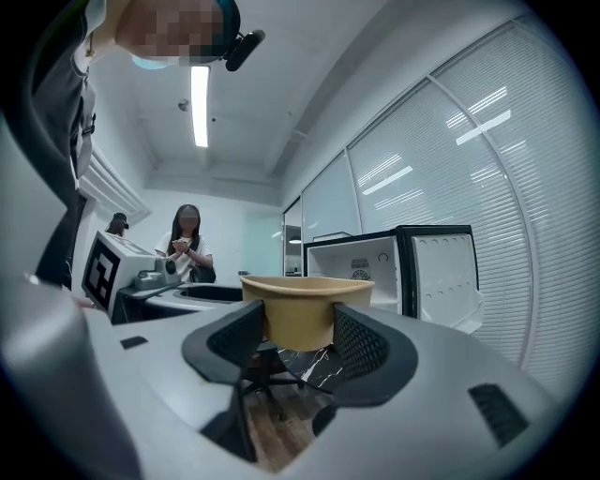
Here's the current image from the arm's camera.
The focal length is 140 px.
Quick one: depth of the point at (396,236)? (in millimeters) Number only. 447
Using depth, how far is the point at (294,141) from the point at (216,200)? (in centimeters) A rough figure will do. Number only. 193
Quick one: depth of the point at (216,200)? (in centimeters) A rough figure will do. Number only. 258
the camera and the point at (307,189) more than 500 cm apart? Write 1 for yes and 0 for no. 0
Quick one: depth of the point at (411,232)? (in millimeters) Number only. 396
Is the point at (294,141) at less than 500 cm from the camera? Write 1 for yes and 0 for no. 1
